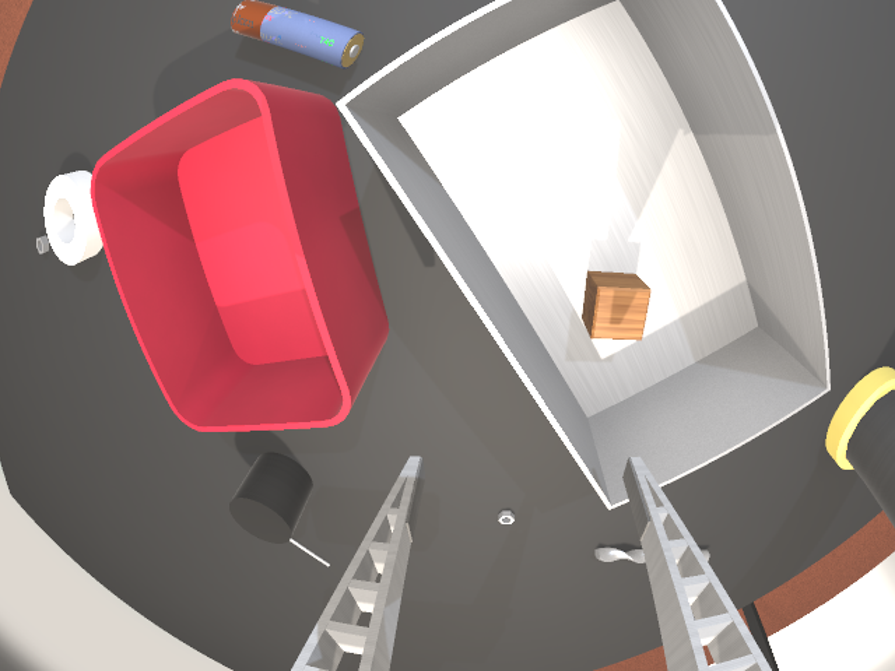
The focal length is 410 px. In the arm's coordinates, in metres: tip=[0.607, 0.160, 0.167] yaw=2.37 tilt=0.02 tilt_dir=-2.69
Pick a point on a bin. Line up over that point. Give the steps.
Bin: at (613, 189)
Where the gripper would land: (517, 355)
Error right in the image: about 0.041 m
Error up in the image: about 0.086 m
Image right, in the arm's axes = (cos(yaw), sin(yaw)) = (cos(2.37), sin(2.37)) = (-0.717, 0.697)
Image up, in the arm's axes = (-sin(yaw), cos(yaw)) = (-0.697, -0.717)
Move = error right * image right + error up * image up = 0.041 * (-0.717, 0.697) + 0.086 * (-0.697, -0.717) = (-0.089, -0.033) m
New position = tip + move = (0.607, 0.160) + (-0.089, -0.033) = (0.518, 0.127) m
Distance to move = sqrt((-0.089)^2 + (-0.033)^2) = 0.095 m
Lined up before the move (within 0.02 m)? 0.095 >= 0.02, so no
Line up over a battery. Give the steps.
Battery: at (298, 32)
Where the gripper would land: (517, 355)
Error right in the image: about -0.094 m
Error up in the image: about 0.161 m
Image right, in the arm's axes = (cos(yaw), sin(yaw)) = (cos(2.37), sin(2.37)) = (-0.717, 0.697)
Image up, in the arm's axes = (-sin(yaw), cos(yaw)) = (-0.697, -0.717)
Move = error right * image right + error up * image up = -0.094 * (-0.717, 0.697) + 0.161 * (-0.697, -0.717) = (-0.045, -0.181) m
New position = tip + move = (0.607, 0.160) + (-0.045, -0.181) = (0.562, -0.021) m
Distance to move = sqrt((-0.045)^2 + (-0.181)^2) = 0.187 m
Lined up before the move (within 0.02 m)? 0.187 >= 0.02, so no
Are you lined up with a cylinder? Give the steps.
Cylinder: at (271, 498)
Where the gripper would land: (517, 355)
Error right in the image: about -0.150 m
Error up in the image: about -0.086 m
Image right, in the arm's axes = (cos(yaw), sin(yaw)) = (cos(2.37), sin(2.37)) = (-0.717, 0.697)
Image up, in the arm's axes = (-sin(yaw), cos(yaw)) = (-0.697, -0.717)
Move = error right * image right + error up * image up = -0.150 * (-0.717, 0.697) + (-0.086) * (-0.697, -0.717) = (0.167, -0.043) m
New position = tip + move = (0.607, 0.160) + (0.167, -0.043) = (0.774, 0.117) m
Distance to move = sqrt(0.167^2 + (-0.043)^2) = 0.172 m
Lined up (within 0.02 m)? 0.172 >= 0.02, so no
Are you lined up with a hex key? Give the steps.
Hex key: at (309, 552)
Where the gripper would land: (517, 355)
Error right in the image: about -0.173 m
Error up in the image: about -0.203 m
Image right, in the arm's axes = (cos(yaw), sin(yaw)) = (cos(2.37), sin(2.37)) = (-0.717, 0.697)
Image up, in the arm's axes = (-sin(yaw), cos(yaw)) = (-0.697, -0.717)
Move = error right * image right + error up * image up = -0.173 * (-0.717, 0.697) + (-0.203) * (-0.697, -0.717) = (0.266, 0.025) m
New position = tip + move = (0.607, 0.160) + (0.266, 0.025) = (0.873, 0.185) m
Distance to move = sqrt(0.266^2 + 0.025^2) = 0.267 m
Lined up (within 0.02 m)? 0.267 >= 0.02, so no
